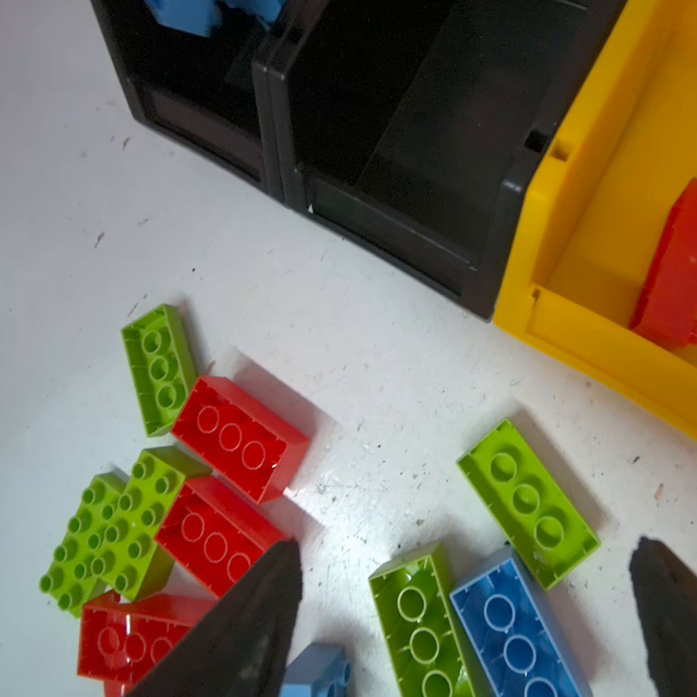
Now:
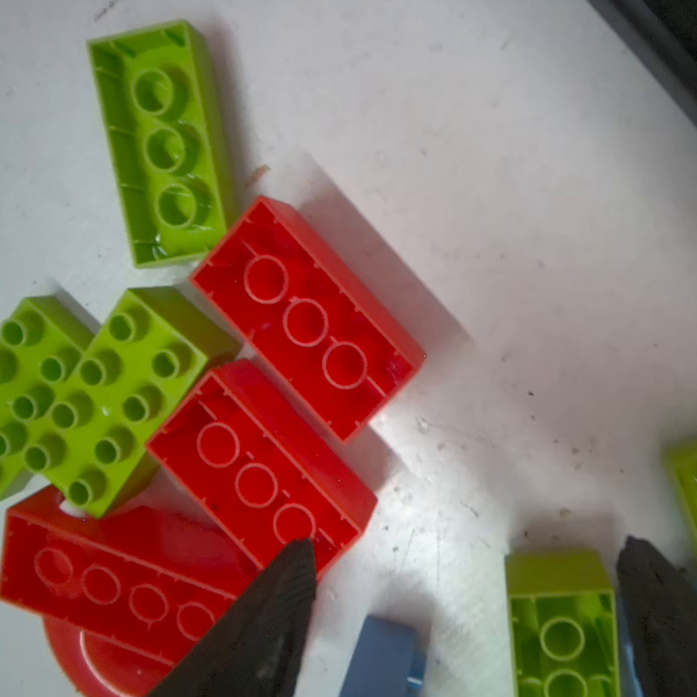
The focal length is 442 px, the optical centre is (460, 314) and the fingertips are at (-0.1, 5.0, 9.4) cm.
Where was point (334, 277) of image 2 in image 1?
[241, 406]
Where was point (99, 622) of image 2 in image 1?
[134, 675]
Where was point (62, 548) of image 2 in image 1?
[114, 627]
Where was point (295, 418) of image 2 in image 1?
[236, 499]
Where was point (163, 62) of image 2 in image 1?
[157, 326]
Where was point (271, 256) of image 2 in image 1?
[209, 405]
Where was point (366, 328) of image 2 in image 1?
[261, 429]
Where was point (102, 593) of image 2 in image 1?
[135, 653]
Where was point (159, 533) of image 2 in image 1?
[169, 604]
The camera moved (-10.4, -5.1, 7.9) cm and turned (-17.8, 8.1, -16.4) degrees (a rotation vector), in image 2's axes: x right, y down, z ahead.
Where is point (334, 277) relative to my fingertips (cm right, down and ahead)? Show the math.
Same point in image 1: (241, 406)
Lens distortion: small
Corrected for the turn = (241, 406) rotated by (17.8, -8.1, 16.4) degrees = (157, 189)
Shift in x = 157 − 334 = -177 px
Pixels from centre = 157 − 460 = -303 px
Depth = (focal length × move right − pixels from centre × move ahead) / shift = (442 × (-10.4) − (-303) × 7.9) / (-177) = (-4596.8 − (-2393.7)) / (-177) = -2203.1 / (-177) = 12.4 cm
Right of the camera = (x − centre x) × depth / focal length = (334 − 460) × 12.4 / 442 = -3.5 cm
Down from the camera = (y − centre y) × depth / focal length = (277 − 314) × 12.4 / 442 = -1.0 cm
Offset = (right, down, depth) − fingertips = (-3.5, -1.0, 12.4) − (-0.1, 5.0, 9.4) = (-3.4, -6.0, 3.0) cm
Between the fingers? no
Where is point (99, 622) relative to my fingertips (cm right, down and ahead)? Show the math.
Same point in image 1: (134, 675)
Lens distortion: small
Corrected for the turn = (134, 675) rotated by (17.8, -8.1, 16.4) degrees = (19, 415)
Shift in y = 415 − 622 = -207 px
Pixels from centre = 415 − 314 = 101 px
Depth = (focal length × move down − pixels from centre × move ahead) / shift = (442 × (-5.1) − 101 × 7.9) / (-207) = (-2254.2 − 797.9) / (-207) = -3052.1 / (-207) = 14.7 cm
Right of the camera ≈ -12.0 cm
Down from the camera ≈ 9.6 cm
Offset = (right, down, depth) − fingertips = (-12.0, 9.6, 14.7) − (-0.1, 5.0, 9.4) = (-11.9, 4.6, 5.3) cm
Between the fingers? no
